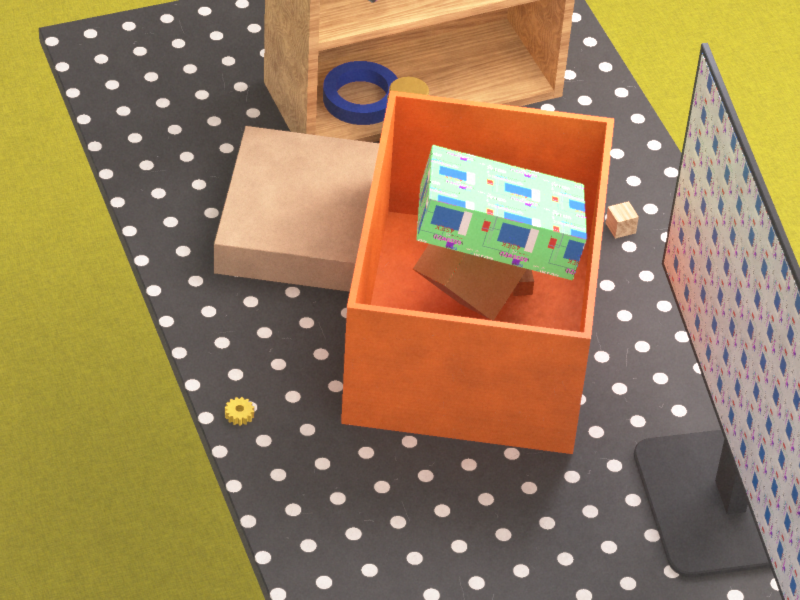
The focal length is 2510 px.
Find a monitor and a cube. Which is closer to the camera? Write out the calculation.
Monitor: pixel (739, 355), depth ≈ 298.9 cm
Cube: pixel (622, 219), depth ≈ 346.6 cm
Depths: 298.9 < 346.6
Answer: monitor
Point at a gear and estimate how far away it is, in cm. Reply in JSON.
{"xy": [241, 407], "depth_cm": 323.1}
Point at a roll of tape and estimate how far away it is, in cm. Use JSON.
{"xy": [355, 75], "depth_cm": 365.0}
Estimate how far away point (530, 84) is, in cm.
367.4
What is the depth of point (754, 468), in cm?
297.7
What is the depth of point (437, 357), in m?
3.12
